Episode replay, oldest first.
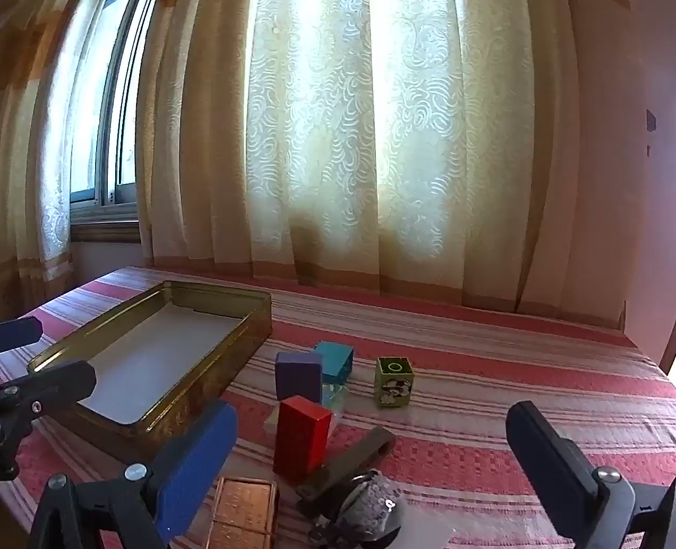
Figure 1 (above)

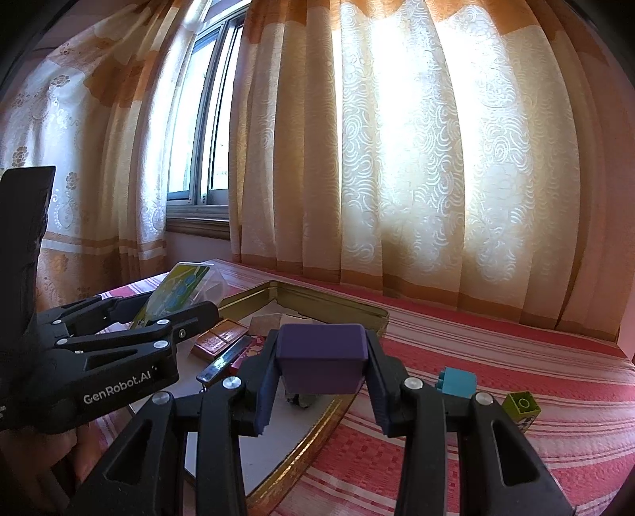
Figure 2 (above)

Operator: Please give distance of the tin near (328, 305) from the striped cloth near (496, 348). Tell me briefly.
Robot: Approximately 284mm.
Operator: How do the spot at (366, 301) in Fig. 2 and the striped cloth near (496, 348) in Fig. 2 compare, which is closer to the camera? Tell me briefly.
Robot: The striped cloth near (496, 348) in Fig. 2 is nearer the lens.
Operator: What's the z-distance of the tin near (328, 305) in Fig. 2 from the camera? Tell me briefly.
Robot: Its depth is about 357mm.
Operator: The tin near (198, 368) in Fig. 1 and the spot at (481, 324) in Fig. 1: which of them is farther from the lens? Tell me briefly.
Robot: I'd go with the spot at (481, 324) in Fig. 1.
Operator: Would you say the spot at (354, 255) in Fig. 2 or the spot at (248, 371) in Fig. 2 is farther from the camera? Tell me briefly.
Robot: The spot at (354, 255) in Fig. 2 lies farther out.
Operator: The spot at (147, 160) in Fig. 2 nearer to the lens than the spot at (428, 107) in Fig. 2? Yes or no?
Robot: no
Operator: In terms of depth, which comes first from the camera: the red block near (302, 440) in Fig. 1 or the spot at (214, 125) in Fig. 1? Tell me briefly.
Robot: That would be the red block near (302, 440) in Fig. 1.
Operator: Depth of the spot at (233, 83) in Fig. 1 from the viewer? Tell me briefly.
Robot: 528mm from the camera.
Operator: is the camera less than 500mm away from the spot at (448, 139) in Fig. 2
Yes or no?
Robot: yes
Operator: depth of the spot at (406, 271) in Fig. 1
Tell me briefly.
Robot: Maybe 581mm.
